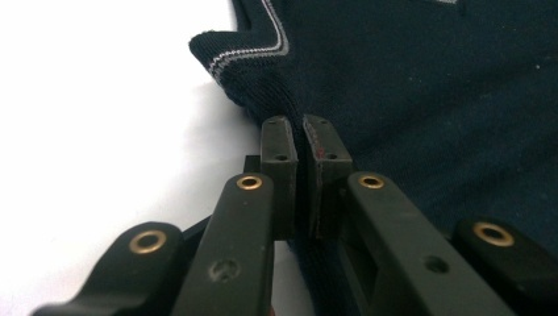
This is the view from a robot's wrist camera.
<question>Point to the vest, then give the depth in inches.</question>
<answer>(x=421, y=84), 8 inches</answer>
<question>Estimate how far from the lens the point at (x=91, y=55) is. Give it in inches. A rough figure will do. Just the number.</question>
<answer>7</answer>
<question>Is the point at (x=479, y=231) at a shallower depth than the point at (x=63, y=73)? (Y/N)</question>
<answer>Y</answer>
